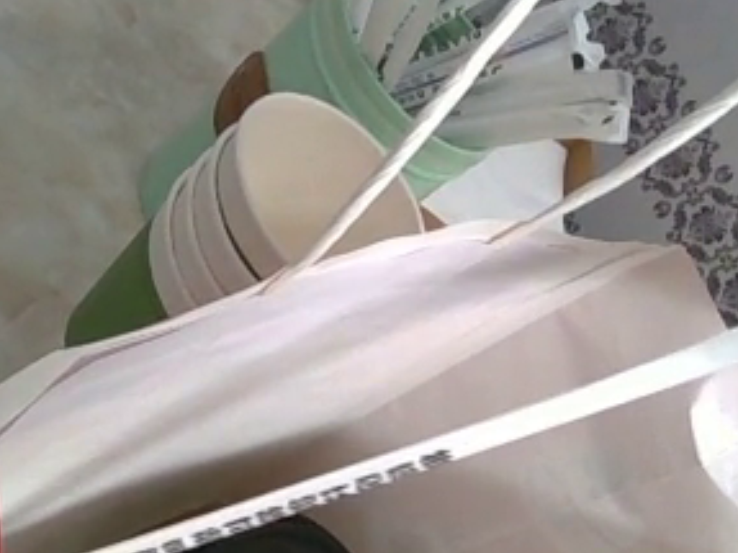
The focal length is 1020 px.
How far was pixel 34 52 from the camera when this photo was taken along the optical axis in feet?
1.666

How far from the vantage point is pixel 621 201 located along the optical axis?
2.874 feet

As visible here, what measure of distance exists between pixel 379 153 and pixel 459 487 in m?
0.135

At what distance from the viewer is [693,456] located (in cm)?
27.7

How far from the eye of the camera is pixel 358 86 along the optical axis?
0.419 meters

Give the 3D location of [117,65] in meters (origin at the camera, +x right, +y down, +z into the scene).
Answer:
(-0.137, -0.114, 0.547)

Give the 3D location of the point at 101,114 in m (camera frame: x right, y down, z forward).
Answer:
(-0.139, -0.084, 0.522)

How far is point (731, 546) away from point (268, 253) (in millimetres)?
161

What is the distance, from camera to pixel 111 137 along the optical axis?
0.519 meters

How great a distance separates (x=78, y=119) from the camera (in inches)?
20.01

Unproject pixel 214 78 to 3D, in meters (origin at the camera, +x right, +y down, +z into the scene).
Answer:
(-0.092, -0.116, 0.599)

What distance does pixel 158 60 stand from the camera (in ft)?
1.872

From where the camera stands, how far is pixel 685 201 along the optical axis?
2.757ft

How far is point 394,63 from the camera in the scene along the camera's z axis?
403 mm
